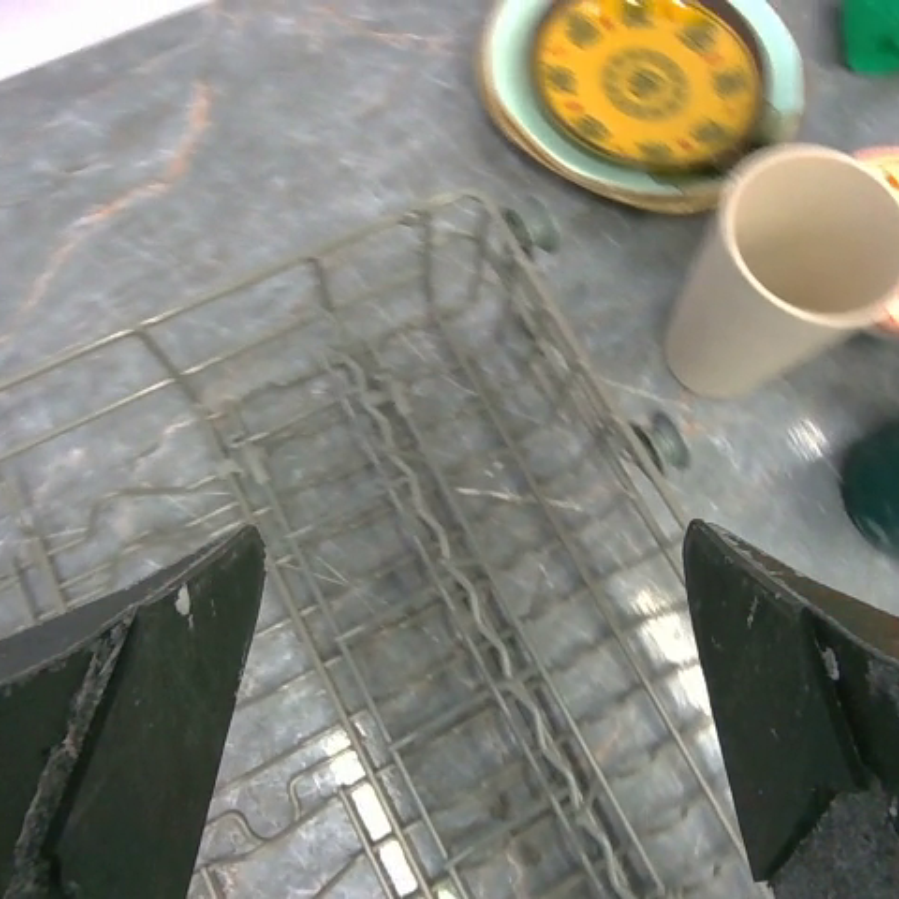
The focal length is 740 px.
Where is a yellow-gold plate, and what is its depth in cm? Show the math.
Position in the image: (650, 83)
Endpoints: (536, 86), (763, 86)
Size in the image = 763 - 536 = 227 px
Physical size ~ 14.4 cm
Depth = focal length * physical size / size in the image = 740 * 14.4 / 227 = 46.9 cm
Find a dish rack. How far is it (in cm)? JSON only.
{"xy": [472, 716], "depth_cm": 36.9}
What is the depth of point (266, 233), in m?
0.437
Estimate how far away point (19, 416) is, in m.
0.395
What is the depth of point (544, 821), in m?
0.358
